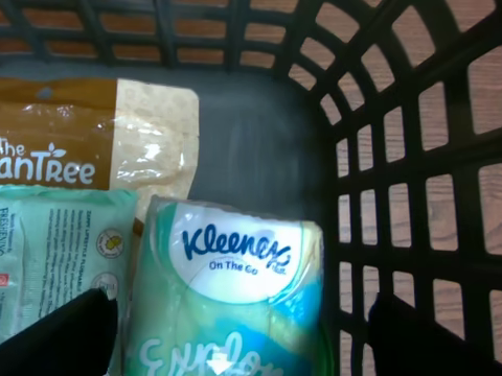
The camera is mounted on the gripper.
Q1. Tell me if the crinkled packet @ <83, 134> is on the right or left side of the gripper as shown in the photo.
A1. left

Q2. Moving left or right — which one takes the gripper toward the grey plastic lattice basket @ <271, 137>?
A2. right

Q3. Is 60 mm of forward travel too little to carry the fingertips to the point where they line up with the crinkled packet @ <83, 134>?
A3. Yes.

